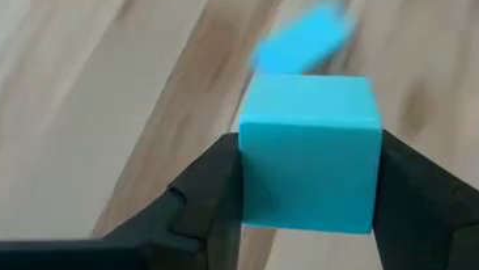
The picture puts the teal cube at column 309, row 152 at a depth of 93 millimeters.
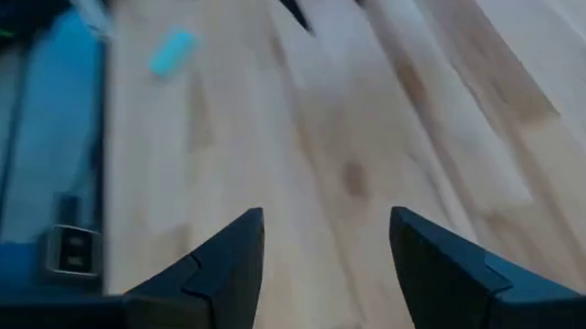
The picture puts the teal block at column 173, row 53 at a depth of 412 millimeters.
